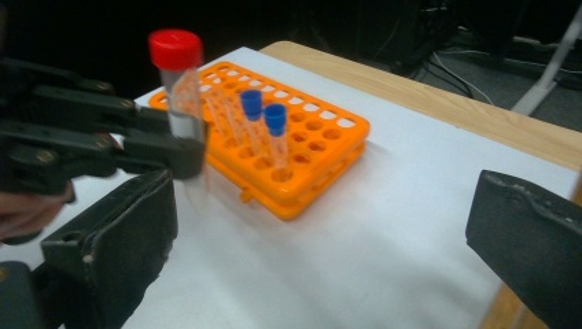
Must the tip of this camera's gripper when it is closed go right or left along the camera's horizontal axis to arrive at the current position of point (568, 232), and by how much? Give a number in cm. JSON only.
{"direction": "right", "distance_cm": 4.7}

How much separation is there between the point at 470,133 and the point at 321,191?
189 millimetres

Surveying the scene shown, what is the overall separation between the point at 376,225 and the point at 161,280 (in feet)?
0.61

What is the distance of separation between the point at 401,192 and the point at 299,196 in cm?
10.4

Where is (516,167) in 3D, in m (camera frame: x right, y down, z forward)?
(0.222, 0.004, 0.290)

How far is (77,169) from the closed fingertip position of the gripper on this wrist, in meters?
0.11

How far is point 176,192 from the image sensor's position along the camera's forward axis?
312mm

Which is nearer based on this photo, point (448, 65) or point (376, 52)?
point (376, 52)

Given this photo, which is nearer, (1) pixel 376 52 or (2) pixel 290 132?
(2) pixel 290 132

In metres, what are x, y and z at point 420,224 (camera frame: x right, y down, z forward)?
(0.113, 0.052, 0.257)

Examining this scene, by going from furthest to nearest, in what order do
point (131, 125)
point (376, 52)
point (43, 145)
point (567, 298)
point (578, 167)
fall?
point (376, 52) → point (578, 167) → point (131, 125) → point (43, 145) → point (567, 298)

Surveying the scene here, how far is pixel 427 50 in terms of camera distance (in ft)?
5.31

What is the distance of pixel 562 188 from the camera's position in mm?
268

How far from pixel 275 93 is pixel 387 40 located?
1.29 metres

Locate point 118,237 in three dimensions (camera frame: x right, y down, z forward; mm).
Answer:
(-36, 15, 61)

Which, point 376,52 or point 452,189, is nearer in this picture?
point 452,189

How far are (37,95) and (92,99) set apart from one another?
2.4 centimetres

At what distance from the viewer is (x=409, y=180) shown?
29.3cm

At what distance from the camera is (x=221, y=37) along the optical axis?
1.25m

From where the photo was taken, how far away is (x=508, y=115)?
1.231 feet

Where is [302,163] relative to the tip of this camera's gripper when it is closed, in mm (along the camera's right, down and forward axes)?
(2, -7, 150)

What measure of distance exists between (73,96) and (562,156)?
1.444ft

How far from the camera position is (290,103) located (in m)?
0.32

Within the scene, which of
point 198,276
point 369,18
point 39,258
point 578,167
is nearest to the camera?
point 198,276

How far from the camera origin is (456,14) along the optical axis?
5.610ft

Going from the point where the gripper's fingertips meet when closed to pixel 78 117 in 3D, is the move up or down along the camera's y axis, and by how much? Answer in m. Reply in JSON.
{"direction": "up", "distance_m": 0.033}

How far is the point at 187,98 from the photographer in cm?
14.2
